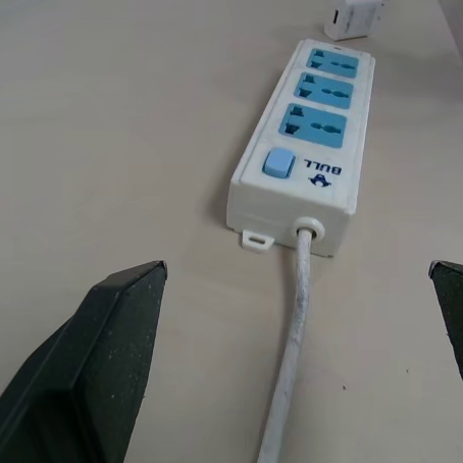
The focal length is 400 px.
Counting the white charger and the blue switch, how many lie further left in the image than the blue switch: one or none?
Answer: none
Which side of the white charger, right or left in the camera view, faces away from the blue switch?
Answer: right
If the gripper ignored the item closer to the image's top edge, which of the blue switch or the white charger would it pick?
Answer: the blue switch
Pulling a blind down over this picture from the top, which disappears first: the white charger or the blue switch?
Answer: the white charger
